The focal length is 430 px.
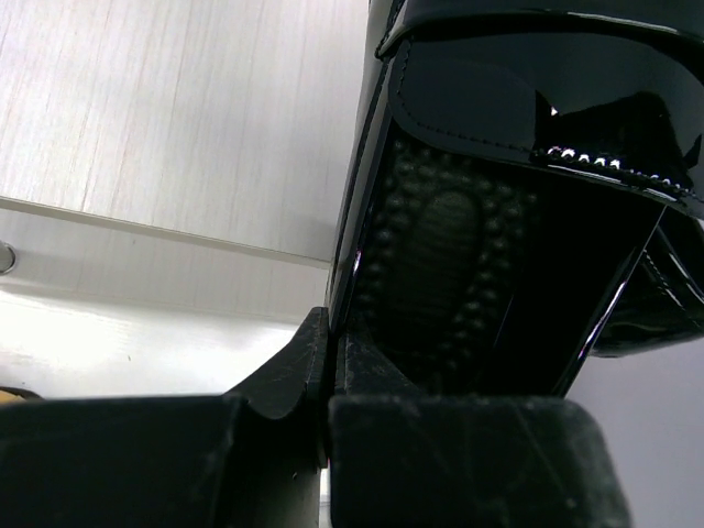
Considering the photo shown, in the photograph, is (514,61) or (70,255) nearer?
(514,61)

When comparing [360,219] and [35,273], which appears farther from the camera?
[35,273]

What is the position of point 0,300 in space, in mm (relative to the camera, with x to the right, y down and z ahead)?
(-349, 30, 419)

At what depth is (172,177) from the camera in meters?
0.179

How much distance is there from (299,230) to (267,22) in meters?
0.107

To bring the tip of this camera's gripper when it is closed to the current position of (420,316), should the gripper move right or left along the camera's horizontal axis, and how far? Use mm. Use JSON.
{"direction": "right", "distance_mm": 31}

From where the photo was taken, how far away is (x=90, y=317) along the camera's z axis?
0.453 metres

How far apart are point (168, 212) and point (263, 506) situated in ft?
0.495

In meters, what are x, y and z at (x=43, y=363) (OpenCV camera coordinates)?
(-0.313, 0.094, 0.427)

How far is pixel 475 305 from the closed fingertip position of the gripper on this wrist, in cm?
5.6

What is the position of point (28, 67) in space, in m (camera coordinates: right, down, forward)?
(-0.124, -0.076, 0.161)

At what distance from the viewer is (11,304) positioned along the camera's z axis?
0.422 metres

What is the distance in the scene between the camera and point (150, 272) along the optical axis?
43.0 cm

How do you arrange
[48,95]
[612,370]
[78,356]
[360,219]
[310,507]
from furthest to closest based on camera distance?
[612,370] > [78,356] > [48,95] > [360,219] > [310,507]

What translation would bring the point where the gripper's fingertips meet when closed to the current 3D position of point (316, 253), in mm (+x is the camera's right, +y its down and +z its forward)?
(-13, -24, 56)

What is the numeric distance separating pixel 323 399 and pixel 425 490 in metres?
0.054

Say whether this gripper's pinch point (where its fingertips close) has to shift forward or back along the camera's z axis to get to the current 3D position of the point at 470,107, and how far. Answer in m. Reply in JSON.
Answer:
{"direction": "back", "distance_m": 0.053}

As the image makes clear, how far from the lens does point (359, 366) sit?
0.300 ft

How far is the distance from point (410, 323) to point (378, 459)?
0.457 feet

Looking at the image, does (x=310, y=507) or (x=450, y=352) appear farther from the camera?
(x=450, y=352)

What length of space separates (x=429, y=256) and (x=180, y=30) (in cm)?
15.1

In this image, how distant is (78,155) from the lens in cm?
16.4

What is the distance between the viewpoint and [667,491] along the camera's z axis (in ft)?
2.107

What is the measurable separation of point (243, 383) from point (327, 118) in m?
0.170

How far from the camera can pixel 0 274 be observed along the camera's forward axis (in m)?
0.371

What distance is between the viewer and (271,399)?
0.073m

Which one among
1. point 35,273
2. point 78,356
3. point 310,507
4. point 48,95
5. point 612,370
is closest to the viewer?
point 310,507
